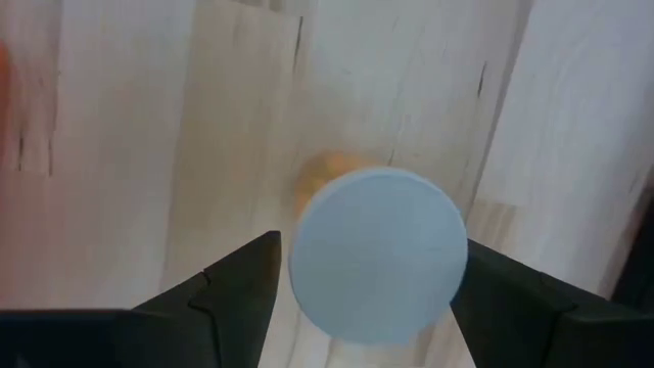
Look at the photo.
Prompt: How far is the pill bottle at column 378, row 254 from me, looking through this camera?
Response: Around 3.2 in.

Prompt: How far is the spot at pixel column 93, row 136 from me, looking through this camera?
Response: Around 4.9 in.

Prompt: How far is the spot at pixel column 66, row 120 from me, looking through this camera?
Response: Around 4.8 in.

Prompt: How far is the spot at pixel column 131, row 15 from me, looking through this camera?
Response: Around 4.7 in.

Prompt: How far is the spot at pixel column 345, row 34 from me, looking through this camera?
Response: Around 5.1 in.

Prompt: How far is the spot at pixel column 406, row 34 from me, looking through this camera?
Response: Around 5.2 in.

